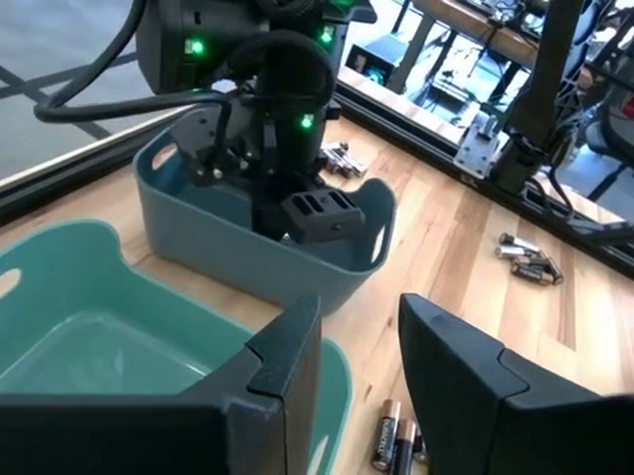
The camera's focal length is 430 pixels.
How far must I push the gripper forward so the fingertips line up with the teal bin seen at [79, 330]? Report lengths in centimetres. 15.6 cm
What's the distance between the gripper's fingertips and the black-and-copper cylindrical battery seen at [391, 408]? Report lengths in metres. 0.242 m
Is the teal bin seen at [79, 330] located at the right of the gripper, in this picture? No
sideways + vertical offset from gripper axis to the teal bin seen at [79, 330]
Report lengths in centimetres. Left: 17.8 cm and down: 10.1 cm
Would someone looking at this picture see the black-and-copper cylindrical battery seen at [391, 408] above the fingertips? No
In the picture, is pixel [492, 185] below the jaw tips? No
